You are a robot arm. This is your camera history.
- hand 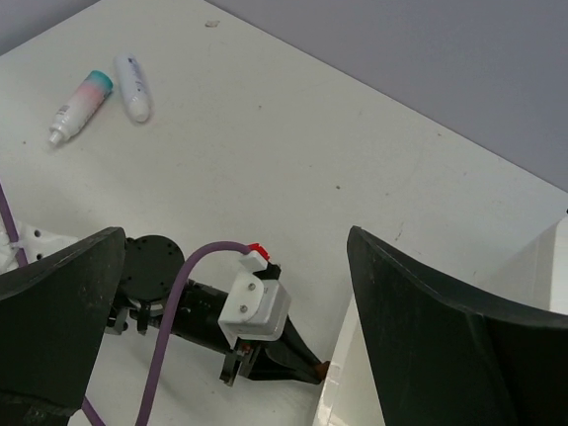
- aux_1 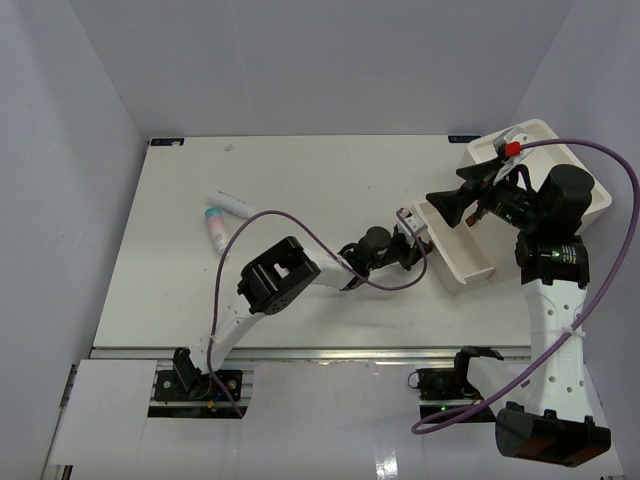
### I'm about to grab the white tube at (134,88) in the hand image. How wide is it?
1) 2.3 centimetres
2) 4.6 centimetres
2

